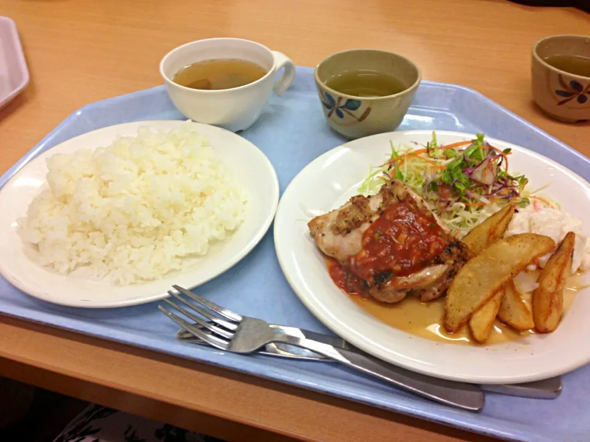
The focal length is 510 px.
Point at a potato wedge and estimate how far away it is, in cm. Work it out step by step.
Location: (490, 275)
Opposite edges: (444, 318), (539, 234)
Apparent size = sqrt((539 - 444)**2 + (318 - 234)**2) = 127 px
Real size ~ 7.4 cm
Distance from the camera = focal length * real size / apparent size = 510 * 7.4 / 127 = 29.7 cm
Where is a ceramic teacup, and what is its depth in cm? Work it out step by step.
Location: (231, 99)
Opposite edges: (166, 83), (292, 81)
Apparent size = sqrt((292 - 166)**2 + (83 - 81)**2) = 126 px
Real size ~ 10.7 cm
Distance from the camera = focal length * real size / apparent size = 510 * 10.7 / 126 = 43.3 cm
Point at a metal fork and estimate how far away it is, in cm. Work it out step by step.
Location: (264, 334)
Opposite edges: (158, 307), (483, 403)
Apparent size = sqrt((483 - 158)**2 + (403 - 307)**2) = 339 px
Real size ~ 19.3 cm
Distance from the camera = focal length * real size / apparent size = 510 * 19.3 / 339 = 29.0 cm
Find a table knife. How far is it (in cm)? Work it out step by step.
Location: (339, 342)
Opposite edges: (179, 330), (560, 391)
Apparent size = sqrt((560 - 179)**2 + (391 - 330)**2) = 386 px
Real size ~ 21.9 cm
Distance from the camera = focal length * real size / apparent size = 510 * 21.9 / 386 = 28.9 cm
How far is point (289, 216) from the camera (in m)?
0.348
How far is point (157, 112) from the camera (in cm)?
48.0
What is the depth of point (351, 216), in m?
0.338
